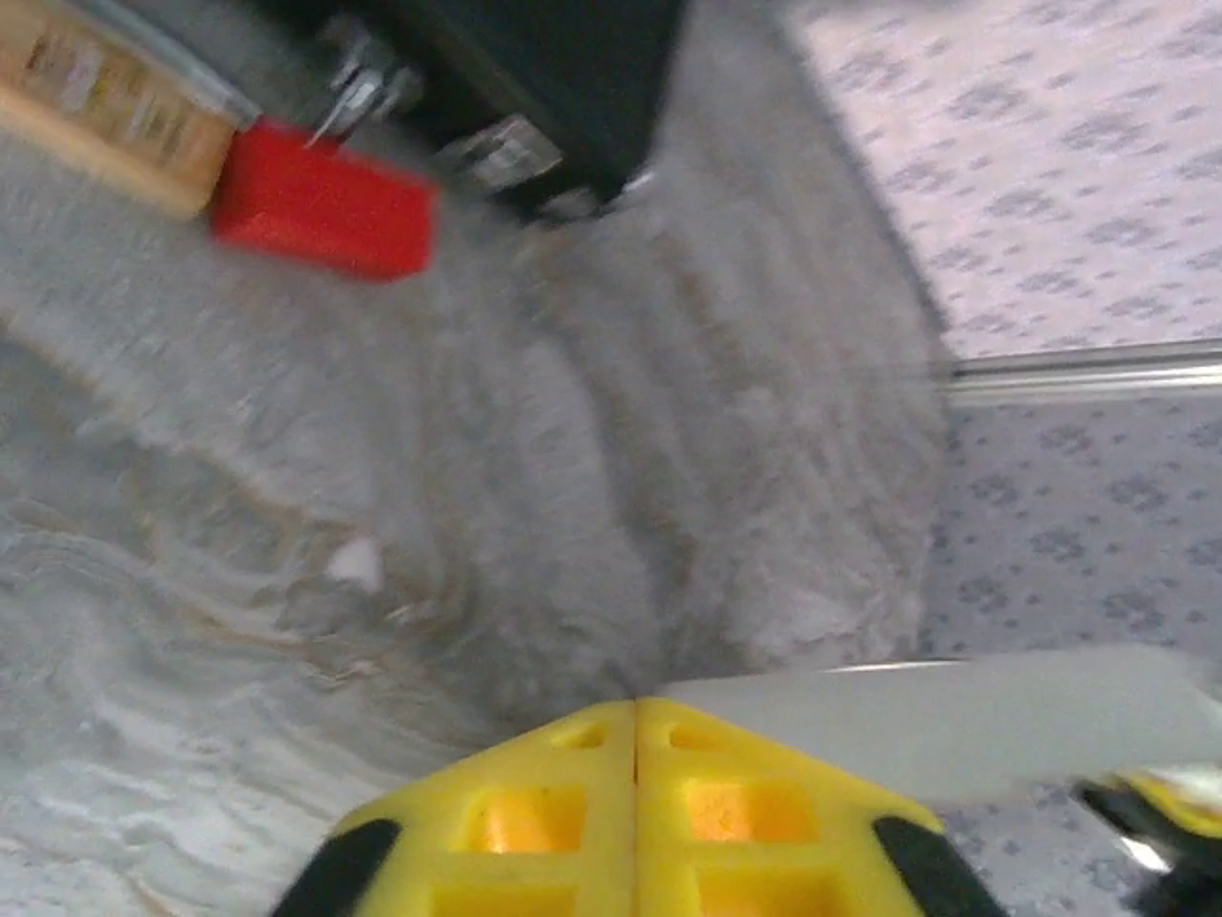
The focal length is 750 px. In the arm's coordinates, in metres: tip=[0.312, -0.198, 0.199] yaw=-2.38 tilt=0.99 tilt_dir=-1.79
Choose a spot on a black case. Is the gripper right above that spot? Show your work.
Black case: at (545, 90)
Going straight down, the gripper lands at: (115, 601)
Offset right in the image ≈ 0.100 m
Offset up in the image ≈ 0.163 m
Image right, in the arm's axes = (cos(yaw), sin(yaw)) = (cos(-2.38), sin(-2.38)) = (-0.724, -0.690)
Image up, in the arm's axes = (-sin(yaw), cos(yaw)) = (0.690, -0.724)
Move = offset right × image right + offset up × image up = 0.100 × (-0.724, -0.690) + 0.163 × (0.690, -0.724) = (0.040, -0.187) m
Goal = tip + move = (0.312, -0.198) + (0.040, -0.187) = (0.352, -0.385) m
Length of the move = √(0.040² + (-0.187)²) = 0.191 m
Lined up (within 0.02 m)? 0.191 ≥ 0.02, so no
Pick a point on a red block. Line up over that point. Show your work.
Red block: at (319, 205)
Going straight down, the gripper lands at: (115, 601)
Offset right in the image ≈ 0.040 m
Offset up in the image ≈ 0.116 m
Image right, in the arm's axes = (cos(yaw), sin(yaw)) = (cos(-2.38), sin(-2.38)) = (-0.724, -0.690)
Image up, in the arm's axes = (-sin(yaw), cos(yaw)) = (0.690, -0.724)
Move = offset right × image right + offset up × image up = 0.040 × (-0.724, -0.690) + 0.116 × (0.690, -0.724) = (0.051, -0.112) m
Goal = tip + move = (0.312, -0.198) + (0.051, -0.112) = (0.363, -0.310) m
Length of the move = √(0.051² + (-0.112)²) = 0.123 m
Lined up before moving (within 0.02 m)? 0.123 ≥ 0.02, so no
